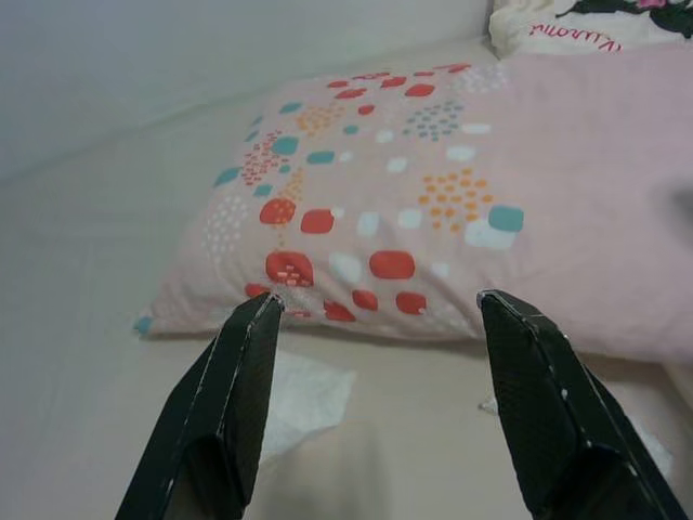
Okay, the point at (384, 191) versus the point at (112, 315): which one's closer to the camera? It's the point at (384, 191).
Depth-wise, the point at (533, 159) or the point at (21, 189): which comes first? The point at (533, 159) is closest.
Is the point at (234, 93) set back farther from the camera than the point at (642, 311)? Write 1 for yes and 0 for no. 1
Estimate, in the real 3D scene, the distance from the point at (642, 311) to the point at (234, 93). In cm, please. About 78.5 centimeters apart.
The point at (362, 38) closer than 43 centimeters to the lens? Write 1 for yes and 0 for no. 0
